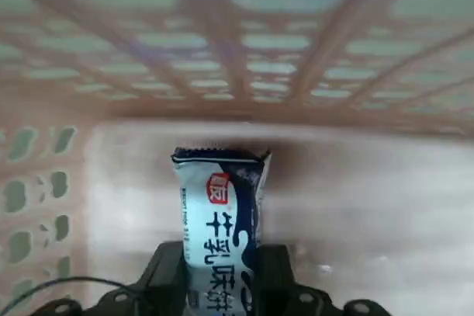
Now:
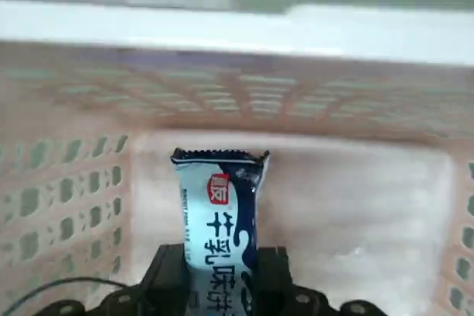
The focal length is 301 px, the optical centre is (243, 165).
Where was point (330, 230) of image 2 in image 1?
[358, 258]
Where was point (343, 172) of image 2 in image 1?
[377, 179]
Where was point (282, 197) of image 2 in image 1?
[292, 213]
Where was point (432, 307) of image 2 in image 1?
out of view
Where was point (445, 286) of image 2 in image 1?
out of view
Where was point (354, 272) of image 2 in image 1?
[389, 313]
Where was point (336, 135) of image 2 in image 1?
[368, 127]
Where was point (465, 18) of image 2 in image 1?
out of view
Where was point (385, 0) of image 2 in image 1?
out of view
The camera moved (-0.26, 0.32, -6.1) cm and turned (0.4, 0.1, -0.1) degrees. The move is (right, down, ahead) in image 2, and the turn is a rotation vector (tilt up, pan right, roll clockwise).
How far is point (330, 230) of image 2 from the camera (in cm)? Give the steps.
In image 1: (358, 258)
Lens distortion: small
Corrected for the turn = (358, 258) rotated by (-0.4, -0.1, 0.1) degrees = (357, 260)
Shift in y = 260 − 230 = 30 px
Pixels from centre = 260 − 165 = 95 px
Depth = (focal length × move down − pixels from centre × move ahead) ÷ shift = (301 × 0.32 − 95 × (-6.1)) ÷ 30 = (96.32 − (-579.5)) ÷ 30 = 675.82 ÷ 30 = 22.5 cm
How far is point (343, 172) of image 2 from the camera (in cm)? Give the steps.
In image 1: (377, 179)
Lens distortion: small
Corrected for the turn = (377, 179) rotated by (-0.4, -0.1, 0.1) degrees = (376, 181)
Shift in x = 376 − 343 = 33 px
Pixels from centre = 376 − 243 = 133 px
Depth = (focal length × move right − pixels from centre × move ahead) ÷ shift = (301 × (-0.26) − 133 × (-6.1)) ÷ 33 = (-78.26 − (-811.3)) ÷ 33 = 733.04 ÷ 33 = 22.2 cm
